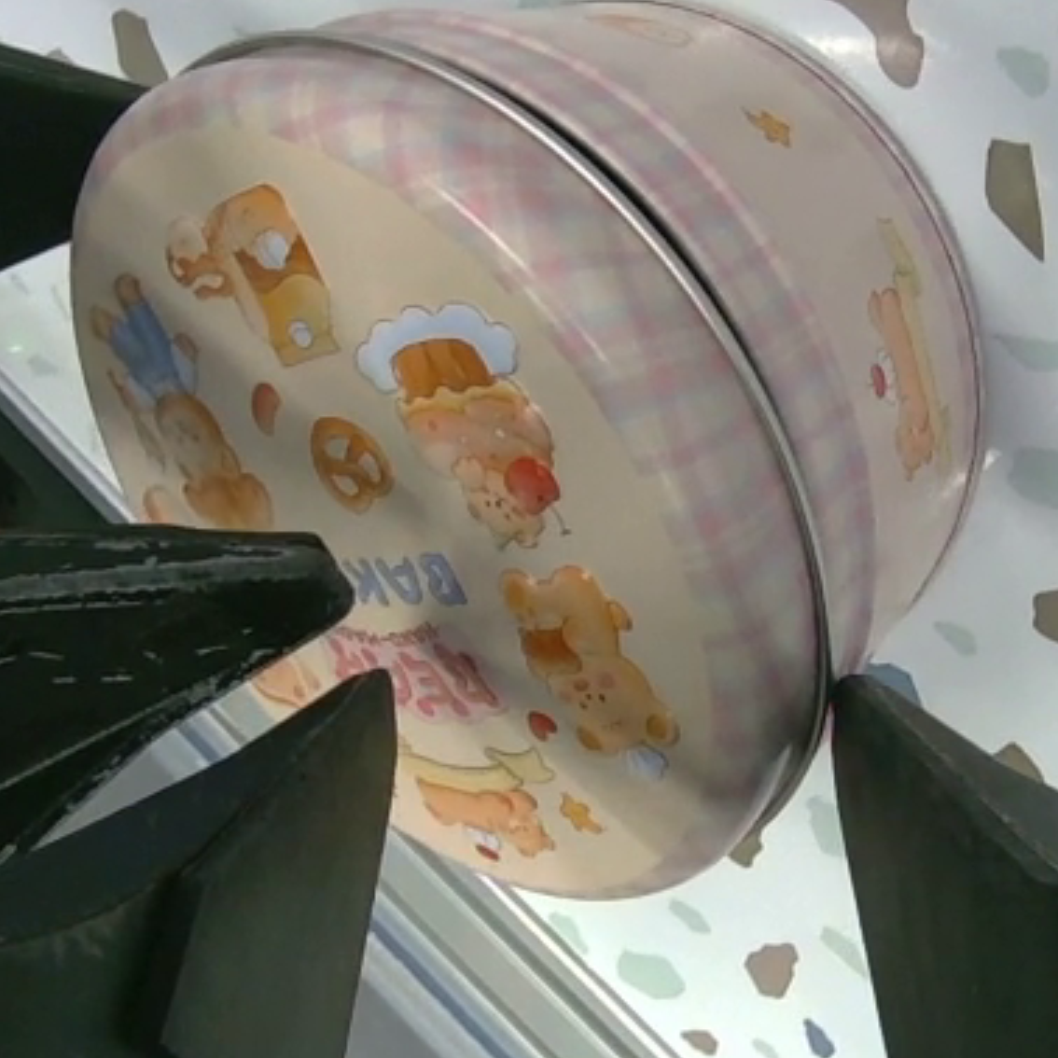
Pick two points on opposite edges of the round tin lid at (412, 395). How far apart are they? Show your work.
Actual size ≈ 11.8 cm
Opposite edges: (195, 74), (723, 855)
Apparent size = √((723 - 195)² + (855 - 74)²) = 943 px
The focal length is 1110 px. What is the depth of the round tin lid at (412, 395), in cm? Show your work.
Distance = focal length · actual size / apparent size = 1110 · 11.8 / 943 = 13.9 cm
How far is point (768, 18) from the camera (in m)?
0.17
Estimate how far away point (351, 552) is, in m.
0.15
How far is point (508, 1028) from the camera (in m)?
0.33
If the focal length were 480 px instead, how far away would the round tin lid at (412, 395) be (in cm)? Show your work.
Distance = focal length · actual size / apparent size = 480 · 11.8 / 943 = 6.0 cm
